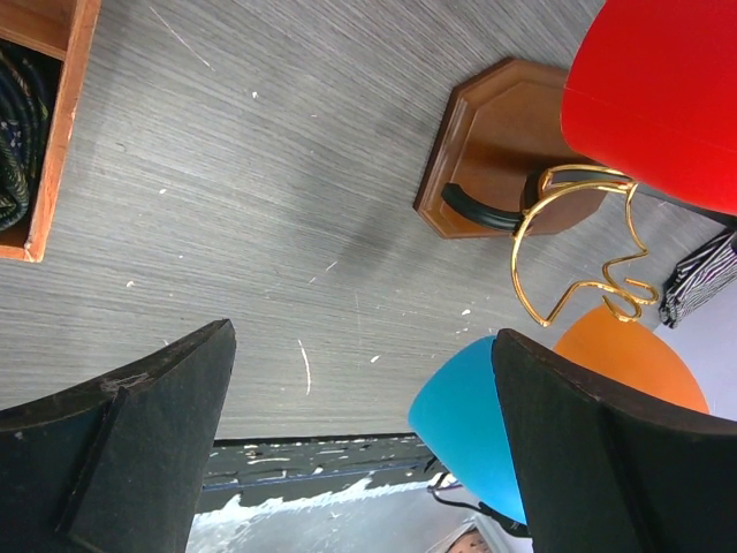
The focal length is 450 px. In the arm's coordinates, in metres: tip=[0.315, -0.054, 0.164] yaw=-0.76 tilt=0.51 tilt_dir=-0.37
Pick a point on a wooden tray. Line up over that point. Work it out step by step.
Wooden tray: at (54, 28)
Spot straight below the gripper: (239, 152)
Error right in the image ≈ -0.065 m
Error up in the image ≈ 0.072 m
Image right, in the arm's axes = (cos(yaw), sin(yaw)) = (cos(-0.76), sin(-0.76)) = (0.725, -0.689)
Image up, in the arm's axes = (-sin(yaw), cos(yaw)) = (0.689, 0.725)
Move = error right * image right + error up * image up = -0.065 * (0.725, -0.689) + 0.072 * (0.689, 0.725) = (0.002, 0.097) m
Target = tip + move = (0.315, -0.054) + (0.002, 0.097) = (0.317, 0.043) m
Length of the move = sqrt(0.002^2 + 0.097^2) = 0.097 m
Lined up to begin with (within 0.02 m)? 0.097 >= 0.02, so no
